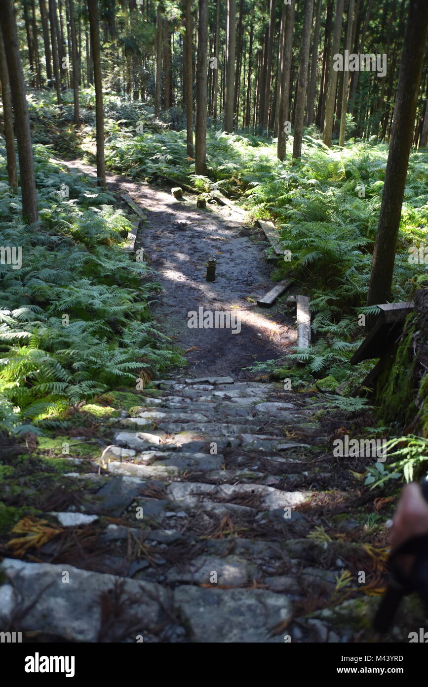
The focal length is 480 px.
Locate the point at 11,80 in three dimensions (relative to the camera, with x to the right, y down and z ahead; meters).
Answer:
(-4.13, -5.35, 9.77)

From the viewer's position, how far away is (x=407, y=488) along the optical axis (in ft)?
3.28

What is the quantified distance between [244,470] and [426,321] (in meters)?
1.76

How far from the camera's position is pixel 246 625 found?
6.17 ft

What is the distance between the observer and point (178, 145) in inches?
890

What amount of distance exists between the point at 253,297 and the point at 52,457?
8526 millimetres

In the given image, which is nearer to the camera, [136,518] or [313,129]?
[136,518]

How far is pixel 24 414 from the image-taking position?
188 inches

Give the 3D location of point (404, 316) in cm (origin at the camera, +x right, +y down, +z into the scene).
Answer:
(161, -23, 408)

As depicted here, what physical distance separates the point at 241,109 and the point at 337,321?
207 ft

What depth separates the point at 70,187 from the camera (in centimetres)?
1588

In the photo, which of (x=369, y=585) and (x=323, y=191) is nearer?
(x=369, y=585)

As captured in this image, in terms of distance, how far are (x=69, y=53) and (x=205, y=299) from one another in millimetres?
42190

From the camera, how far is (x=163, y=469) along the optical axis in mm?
3598

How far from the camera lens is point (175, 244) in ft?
47.5

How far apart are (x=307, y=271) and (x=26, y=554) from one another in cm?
1044

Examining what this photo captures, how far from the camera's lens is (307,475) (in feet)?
11.6

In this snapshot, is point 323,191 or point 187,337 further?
point 323,191

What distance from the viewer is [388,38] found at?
32469 millimetres

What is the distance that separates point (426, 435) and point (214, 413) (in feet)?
10.4

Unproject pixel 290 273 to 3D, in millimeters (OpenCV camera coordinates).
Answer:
(1943, -1774, 12188)

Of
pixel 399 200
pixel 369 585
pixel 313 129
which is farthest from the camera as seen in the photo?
pixel 313 129

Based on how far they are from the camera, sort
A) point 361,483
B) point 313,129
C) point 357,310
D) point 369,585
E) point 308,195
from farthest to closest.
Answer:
1. point 313,129
2. point 308,195
3. point 357,310
4. point 361,483
5. point 369,585
